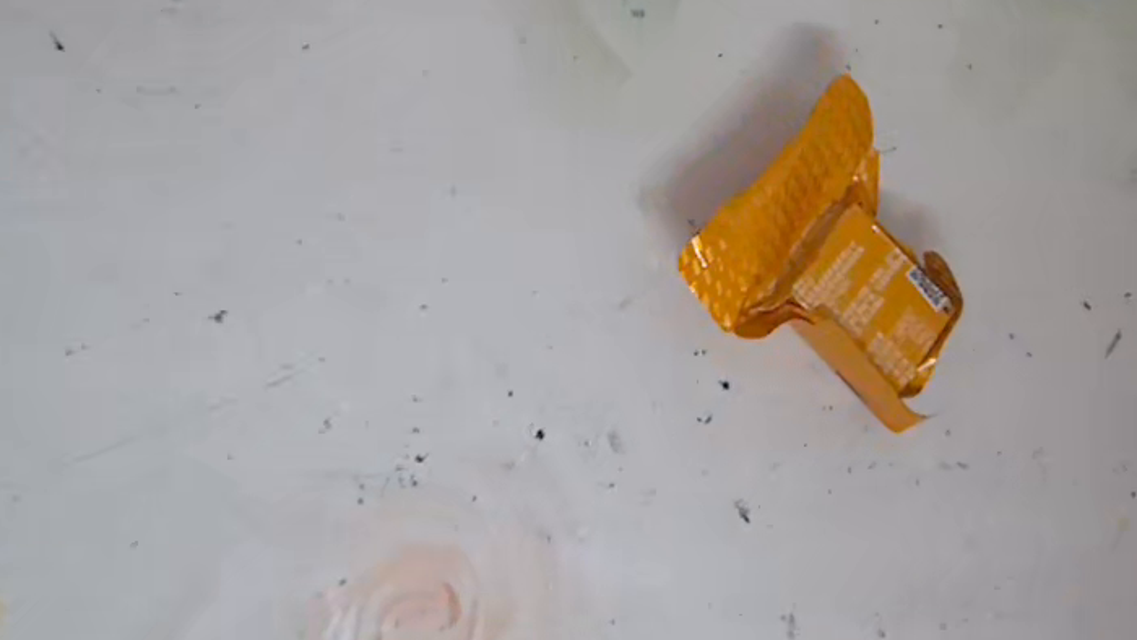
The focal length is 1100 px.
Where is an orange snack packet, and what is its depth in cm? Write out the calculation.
Location: (791, 255)
Edges: (759, 178), (942, 343)
Apparent span = sqrt((942 - 759)**2 + (343 - 178)**2) = 246 px
Real span ~ 6.8 cm
Distance from the camera = focal length * real span / apparent span = 1100 * 6.8 / 246 = 30.4 cm
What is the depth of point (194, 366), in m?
0.244
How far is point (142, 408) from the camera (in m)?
0.239
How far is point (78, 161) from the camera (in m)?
0.241
